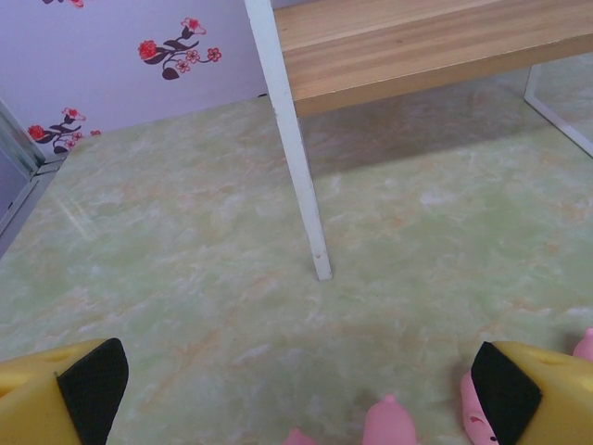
If the camera were rotated 180 degrees about its viewing axis, would the toy appear to the right of the gripper?
a: no
b: yes
a
Would the toy be right of centre in a horizontally flipped copy of this image?
a: no
b: yes
a
